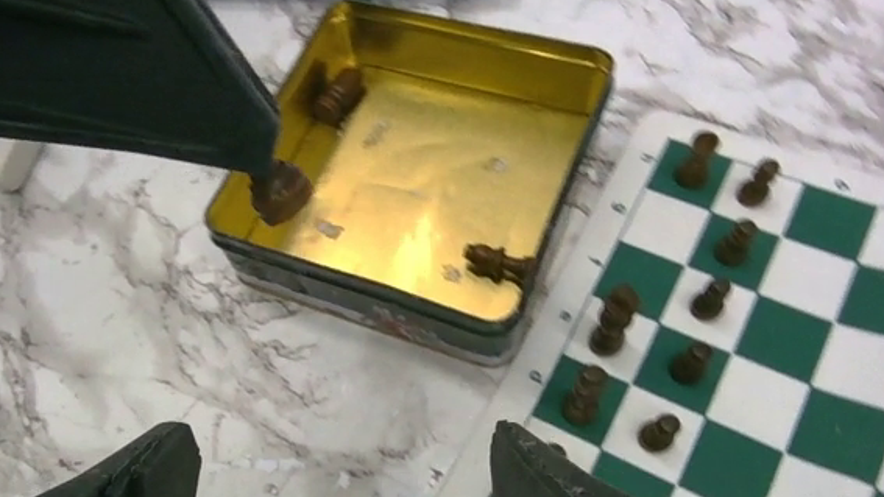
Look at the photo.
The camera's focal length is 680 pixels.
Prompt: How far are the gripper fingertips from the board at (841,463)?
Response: 27 cm

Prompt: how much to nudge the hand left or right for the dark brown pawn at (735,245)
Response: right: 19 cm

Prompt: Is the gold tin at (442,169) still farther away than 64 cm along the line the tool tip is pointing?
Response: no

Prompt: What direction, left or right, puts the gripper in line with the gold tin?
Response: right

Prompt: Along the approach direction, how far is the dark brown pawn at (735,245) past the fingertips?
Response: 18 cm

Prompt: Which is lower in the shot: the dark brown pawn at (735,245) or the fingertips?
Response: the fingertips

